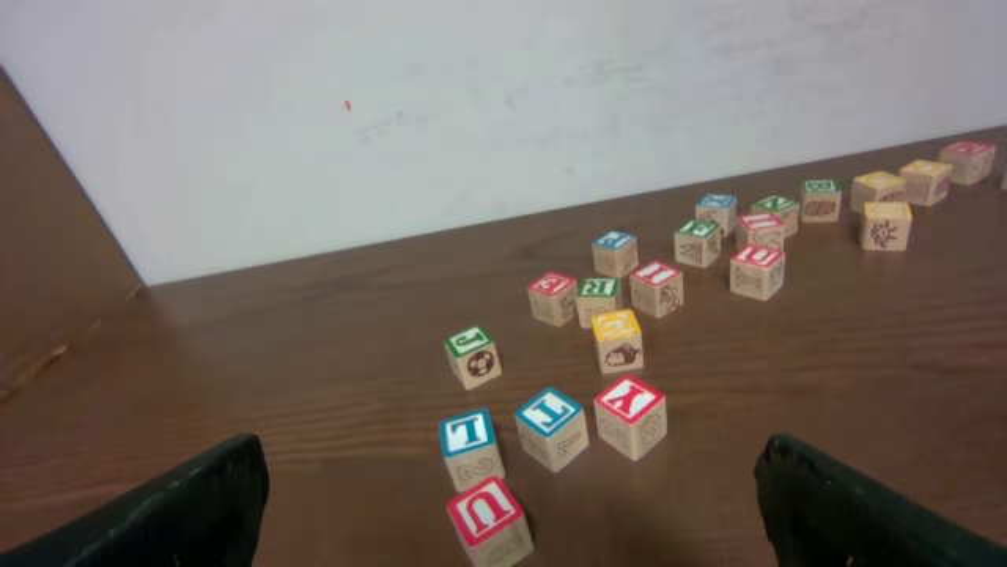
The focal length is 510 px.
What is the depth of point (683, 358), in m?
0.36
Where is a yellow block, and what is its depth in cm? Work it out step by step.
Location: (617, 334)
Edges: (595, 345), (641, 337)
Size in the image = sqrt((641 - 595)^2 + (345 - 337)^2) = 47 px
True size: about 3.2 cm
Distance = focal length * true size / size in the image = 510 * 3.2 / 47 = 34.7 cm
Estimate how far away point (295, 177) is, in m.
0.61
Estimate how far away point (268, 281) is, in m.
0.61
